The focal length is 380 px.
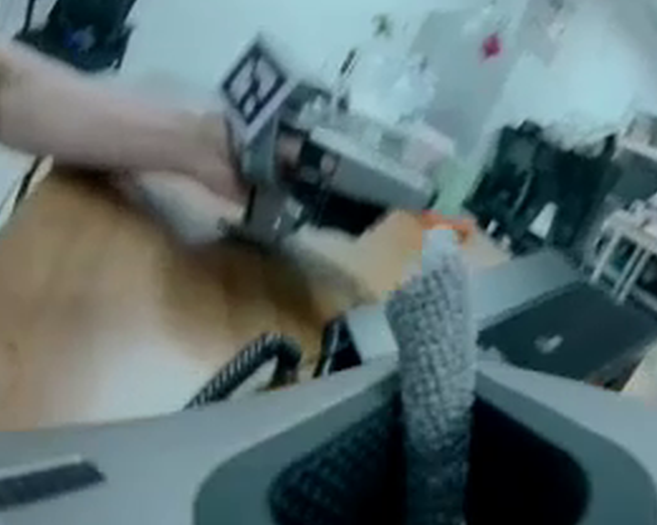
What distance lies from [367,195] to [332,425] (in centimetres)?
21.5

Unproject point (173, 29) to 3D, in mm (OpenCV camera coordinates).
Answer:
(-1043, -1363, 2103)

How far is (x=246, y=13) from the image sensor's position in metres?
2.100

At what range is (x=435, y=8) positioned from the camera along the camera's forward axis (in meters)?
2.186

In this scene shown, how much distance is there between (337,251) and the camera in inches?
16.17

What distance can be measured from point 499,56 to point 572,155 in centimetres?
89.6

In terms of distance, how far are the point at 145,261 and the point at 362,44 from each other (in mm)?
2476

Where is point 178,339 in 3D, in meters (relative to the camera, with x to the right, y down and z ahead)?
(-0.090, 0.047, 0.239)

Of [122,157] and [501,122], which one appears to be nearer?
[122,157]

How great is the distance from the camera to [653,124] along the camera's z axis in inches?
113.04

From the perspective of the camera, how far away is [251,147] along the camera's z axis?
0.292 meters

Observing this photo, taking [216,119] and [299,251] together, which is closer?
[216,119]

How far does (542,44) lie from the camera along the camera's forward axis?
2.337 meters

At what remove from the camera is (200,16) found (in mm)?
2080

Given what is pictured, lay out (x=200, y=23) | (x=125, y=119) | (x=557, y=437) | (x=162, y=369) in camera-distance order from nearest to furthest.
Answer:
(x=557, y=437) < (x=162, y=369) < (x=125, y=119) < (x=200, y=23)

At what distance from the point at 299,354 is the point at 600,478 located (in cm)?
17.8

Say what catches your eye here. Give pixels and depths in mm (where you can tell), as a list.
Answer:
- cloth [428, 407]: 92 mm
- phone [574, 326]

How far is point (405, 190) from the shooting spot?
0.278m
